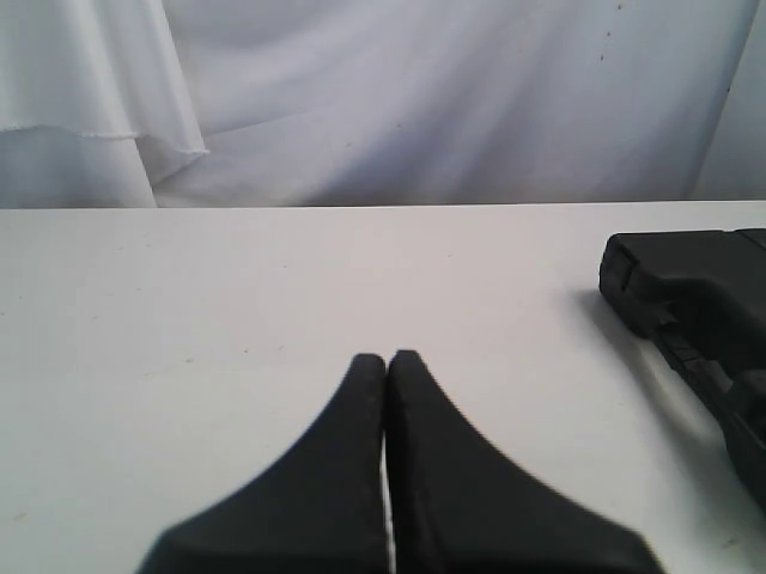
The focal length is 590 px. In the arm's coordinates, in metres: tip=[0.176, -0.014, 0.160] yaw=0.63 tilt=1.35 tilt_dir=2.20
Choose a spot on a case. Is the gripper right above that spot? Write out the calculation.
Case: at (699, 304)
Going straight down, the gripper lands: below the picture
Error right in the picture ~ 0.223 m
Error up in the picture ~ 0.251 m
Picture right, in the arm's axes = (cos(yaw), sin(yaw)) = (cos(0.63), sin(0.63)) = (0.808, 0.589)
Picture up, in the arm's axes = (-sin(yaw), cos(yaw)) = (-0.589, 0.808)
Move = error right * picture right + error up * picture up = 0.223 * (0.808, 0.589) + 0.251 * (-0.589, 0.808) = (0.032, 0.334) m
New position = tip + move = (0.176, -0.014) + (0.032, 0.334) = (0.208, 0.320) m
Distance to move = sqrt(0.032**2 + 0.334**2) = 0.336 m
Lined up (within 0.02 m)? 0.336 >= 0.02, so no
